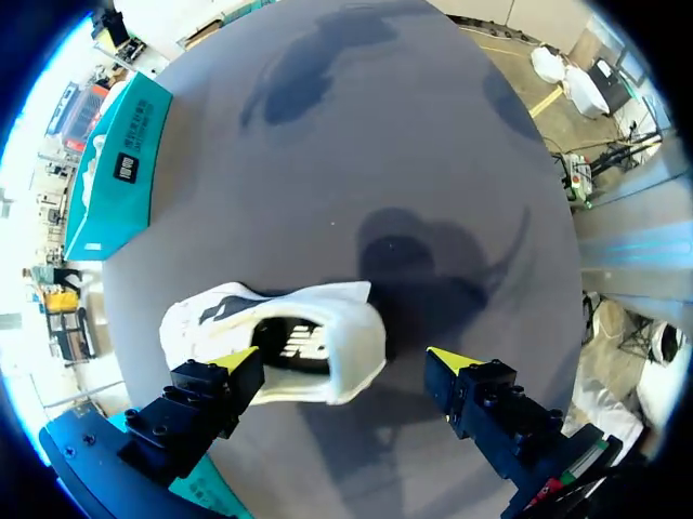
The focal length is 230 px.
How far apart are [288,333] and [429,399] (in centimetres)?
17.0

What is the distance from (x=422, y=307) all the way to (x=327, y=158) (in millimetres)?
192

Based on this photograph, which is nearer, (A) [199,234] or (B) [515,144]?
(B) [515,144]

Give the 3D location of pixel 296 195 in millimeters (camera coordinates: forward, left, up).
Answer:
(245, 54, 78)

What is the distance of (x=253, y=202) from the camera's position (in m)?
0.255

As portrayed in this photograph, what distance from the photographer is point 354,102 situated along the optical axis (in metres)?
0.236

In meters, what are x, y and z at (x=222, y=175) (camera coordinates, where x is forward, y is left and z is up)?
(0.268, 0.169, 0.124)

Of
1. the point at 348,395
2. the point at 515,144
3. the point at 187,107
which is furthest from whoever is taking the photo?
the point at 187,107

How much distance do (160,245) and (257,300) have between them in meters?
0.242

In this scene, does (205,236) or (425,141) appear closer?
(425,141)

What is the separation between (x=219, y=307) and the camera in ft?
0.643

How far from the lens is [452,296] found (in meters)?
0.211

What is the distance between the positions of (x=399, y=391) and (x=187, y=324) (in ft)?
0.778

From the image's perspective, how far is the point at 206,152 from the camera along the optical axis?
278 mm

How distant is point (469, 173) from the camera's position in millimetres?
210

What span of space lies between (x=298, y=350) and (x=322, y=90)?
0.321 metres

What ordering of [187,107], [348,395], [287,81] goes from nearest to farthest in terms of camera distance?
1. [348,395]
2. [287,81]
3. [187,107]

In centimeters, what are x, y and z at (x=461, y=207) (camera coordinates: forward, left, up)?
(21.1, -12.2, 6.0)

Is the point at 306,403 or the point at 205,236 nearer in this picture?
the point at 306,403

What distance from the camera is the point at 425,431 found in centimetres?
20.9

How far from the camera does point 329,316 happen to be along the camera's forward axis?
0.468ft

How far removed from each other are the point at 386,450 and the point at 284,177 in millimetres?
361

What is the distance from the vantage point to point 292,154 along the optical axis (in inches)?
9.77
